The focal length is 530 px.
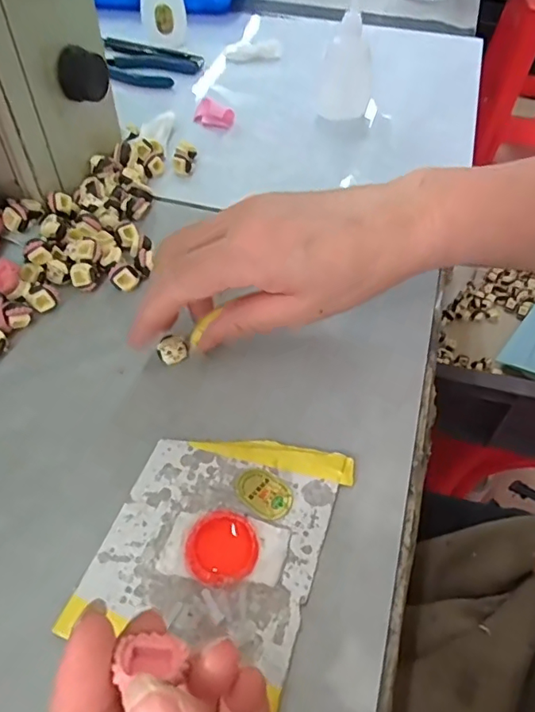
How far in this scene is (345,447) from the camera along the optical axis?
10.23 inches

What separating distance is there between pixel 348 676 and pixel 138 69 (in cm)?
53.4

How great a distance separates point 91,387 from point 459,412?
431mm

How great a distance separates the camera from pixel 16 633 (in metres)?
0.203

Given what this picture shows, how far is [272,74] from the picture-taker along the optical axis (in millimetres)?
535

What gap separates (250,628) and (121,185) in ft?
0.984

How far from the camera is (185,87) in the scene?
0.503 m

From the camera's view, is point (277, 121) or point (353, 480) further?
point (277, 121)

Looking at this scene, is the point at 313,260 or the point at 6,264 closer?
the point at 313,260

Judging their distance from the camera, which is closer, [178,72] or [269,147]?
[269,147]

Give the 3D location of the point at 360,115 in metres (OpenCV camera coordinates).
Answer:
(0.084, -0.218, 0.476)

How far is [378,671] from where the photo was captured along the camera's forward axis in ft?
0.658

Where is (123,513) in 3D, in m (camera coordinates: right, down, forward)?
(-0.065, 0.071, 0.236)

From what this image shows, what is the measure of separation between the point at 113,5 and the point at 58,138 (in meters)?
0.352

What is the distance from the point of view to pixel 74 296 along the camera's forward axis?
323mm

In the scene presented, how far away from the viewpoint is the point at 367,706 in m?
0.193

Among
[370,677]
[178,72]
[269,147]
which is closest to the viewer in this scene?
[370,677]

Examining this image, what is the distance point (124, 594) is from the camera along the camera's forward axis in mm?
213

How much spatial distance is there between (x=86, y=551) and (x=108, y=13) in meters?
0.600

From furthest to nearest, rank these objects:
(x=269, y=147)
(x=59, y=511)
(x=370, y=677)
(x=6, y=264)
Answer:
(x=269, y=147) → (x=6, y=264) → (x=59, y=511) → (x=370, y=677)

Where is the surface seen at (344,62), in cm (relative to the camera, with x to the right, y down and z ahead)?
(6.3, -24.0, 43.0)

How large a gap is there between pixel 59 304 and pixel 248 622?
8.31 inches

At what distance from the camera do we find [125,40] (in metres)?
0.565
